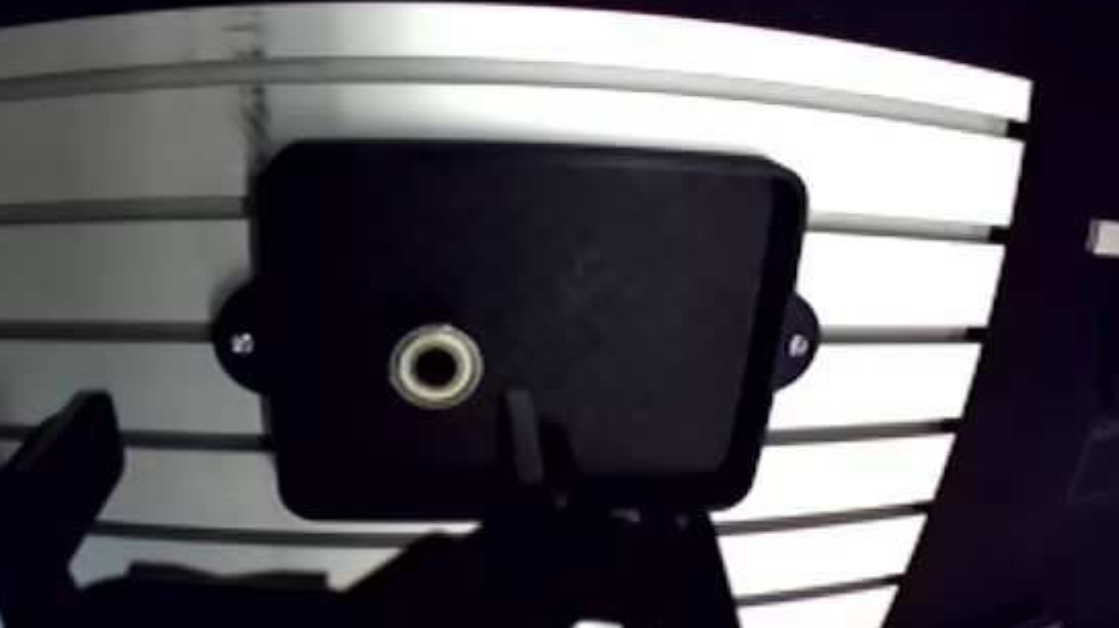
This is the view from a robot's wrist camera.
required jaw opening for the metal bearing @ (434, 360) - 3 centimeters
